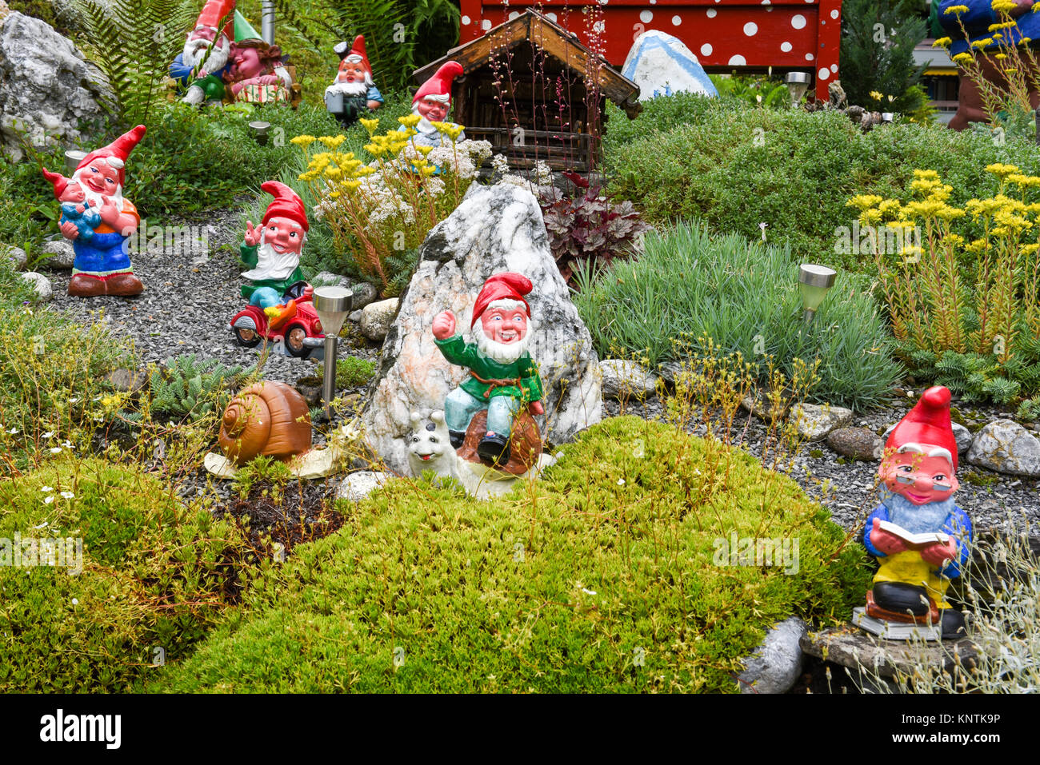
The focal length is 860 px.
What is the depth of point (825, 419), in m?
4.668
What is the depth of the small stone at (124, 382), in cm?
475.8
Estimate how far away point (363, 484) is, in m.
3.881
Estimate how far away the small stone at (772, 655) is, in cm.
291.0
